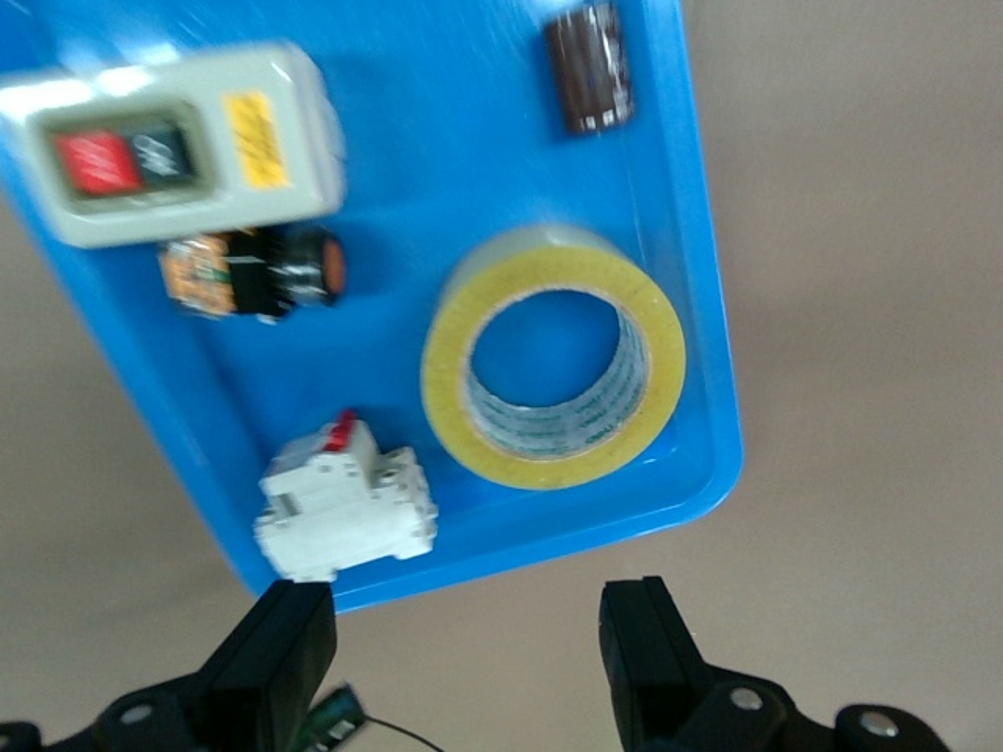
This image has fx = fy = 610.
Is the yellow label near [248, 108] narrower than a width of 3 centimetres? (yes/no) yes
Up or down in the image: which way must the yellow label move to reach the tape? down
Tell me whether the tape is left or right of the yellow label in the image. right
